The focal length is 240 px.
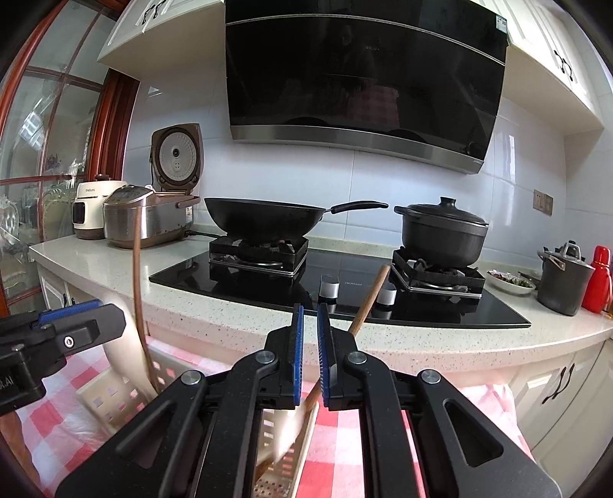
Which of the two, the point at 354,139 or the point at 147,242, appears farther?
the point at 354,139

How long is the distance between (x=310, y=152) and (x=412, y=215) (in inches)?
18.83

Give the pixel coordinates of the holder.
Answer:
(111, 398)

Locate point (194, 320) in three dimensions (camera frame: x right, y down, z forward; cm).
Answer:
(-16.3, 9.6, 30.3)

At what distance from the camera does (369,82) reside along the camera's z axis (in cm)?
54.7

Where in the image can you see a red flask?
(598, 279)

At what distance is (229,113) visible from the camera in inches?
26.49

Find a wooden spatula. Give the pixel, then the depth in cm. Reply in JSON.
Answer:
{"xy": [367, 302], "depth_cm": 15.9}

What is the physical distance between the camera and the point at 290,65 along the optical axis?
0.544 m

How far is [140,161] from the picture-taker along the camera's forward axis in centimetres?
90.1

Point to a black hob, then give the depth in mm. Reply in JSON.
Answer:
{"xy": [345, 283], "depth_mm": 505}

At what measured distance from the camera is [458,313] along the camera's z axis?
383 mm

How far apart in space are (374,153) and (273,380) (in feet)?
2.769

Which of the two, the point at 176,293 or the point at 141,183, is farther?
the point at 141,183

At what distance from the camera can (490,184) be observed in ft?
2.396

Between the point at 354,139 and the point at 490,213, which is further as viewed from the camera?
the point at 490,213

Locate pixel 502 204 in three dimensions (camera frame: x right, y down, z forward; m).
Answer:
(0.824, -0.208, 0.737)

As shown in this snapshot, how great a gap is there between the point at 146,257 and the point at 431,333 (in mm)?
671

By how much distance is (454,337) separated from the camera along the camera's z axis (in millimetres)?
304

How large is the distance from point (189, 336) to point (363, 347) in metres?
0.254

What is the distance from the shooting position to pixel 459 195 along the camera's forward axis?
76.3cm
